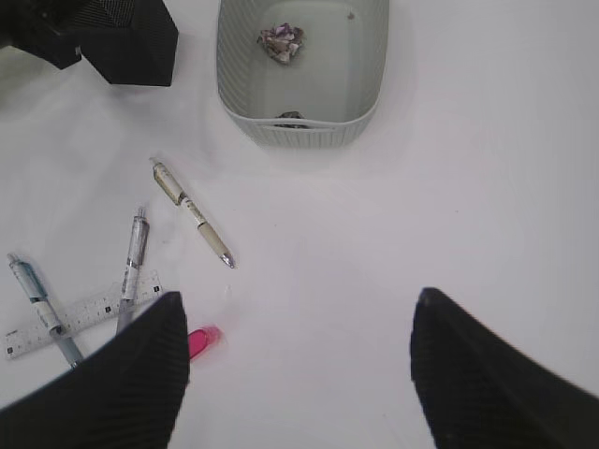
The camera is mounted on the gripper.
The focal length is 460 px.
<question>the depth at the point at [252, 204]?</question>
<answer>Around 18.8 inches</answer>
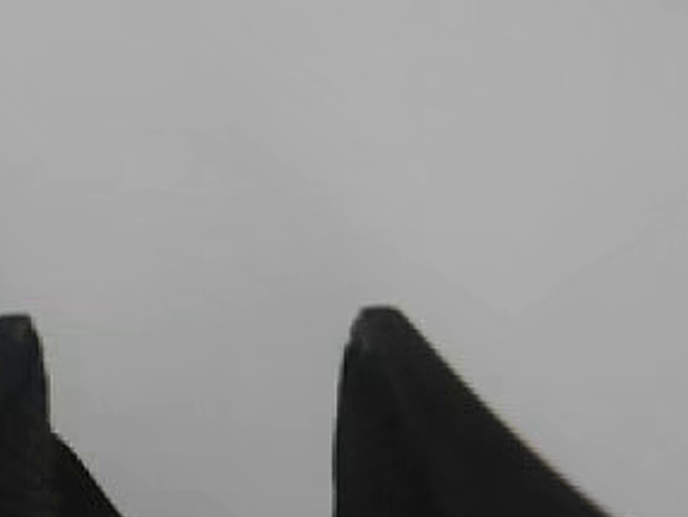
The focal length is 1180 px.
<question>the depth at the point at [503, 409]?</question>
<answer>Around 15.8 inches</answer>
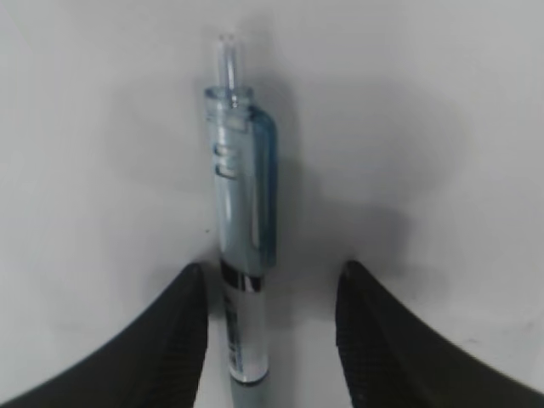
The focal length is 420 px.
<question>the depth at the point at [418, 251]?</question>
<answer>Around 4.5 inches</answer>
